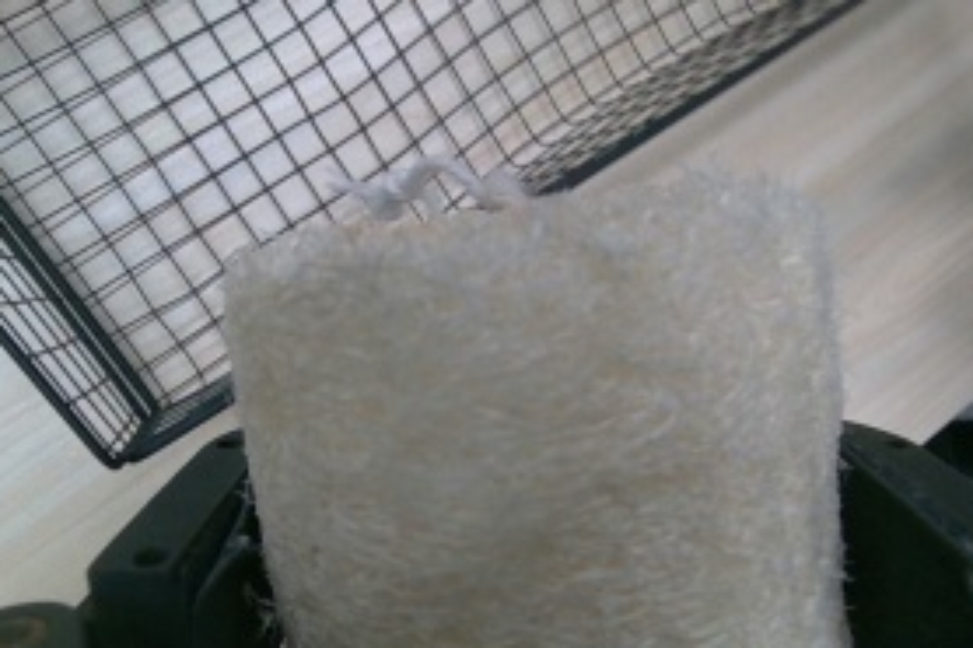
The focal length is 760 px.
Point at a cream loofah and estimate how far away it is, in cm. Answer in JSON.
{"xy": [537, 376], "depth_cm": 6.3}
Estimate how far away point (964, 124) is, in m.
0.334
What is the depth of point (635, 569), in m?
0.067
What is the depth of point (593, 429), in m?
0.064
